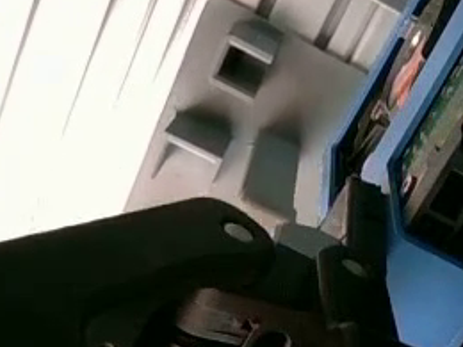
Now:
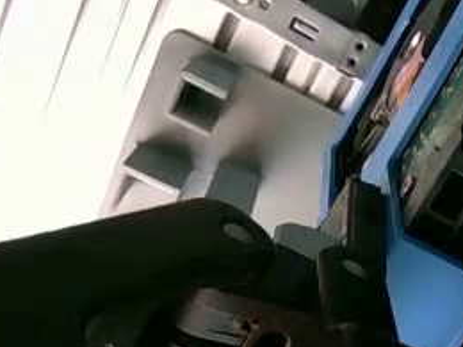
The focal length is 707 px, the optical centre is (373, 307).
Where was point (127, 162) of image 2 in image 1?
[168, 129]
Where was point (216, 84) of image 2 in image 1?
[261, 48]
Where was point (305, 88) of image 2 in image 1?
[347, 56]
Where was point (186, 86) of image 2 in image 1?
[230, 49]
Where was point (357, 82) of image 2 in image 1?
hidden
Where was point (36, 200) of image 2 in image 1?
[72, 170]
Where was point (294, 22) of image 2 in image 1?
out of view
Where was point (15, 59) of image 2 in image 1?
[54, 24]
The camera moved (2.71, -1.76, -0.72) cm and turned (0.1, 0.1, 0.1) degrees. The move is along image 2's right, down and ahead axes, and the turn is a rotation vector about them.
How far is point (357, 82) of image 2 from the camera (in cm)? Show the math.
Match in image 1: hidden, so can't triangulate
Depth by eye ≈ 45.2 cm
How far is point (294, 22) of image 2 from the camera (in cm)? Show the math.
Match in image 1: out of view, so can't triangulate
Depth by eye ≈ 27.5 cm
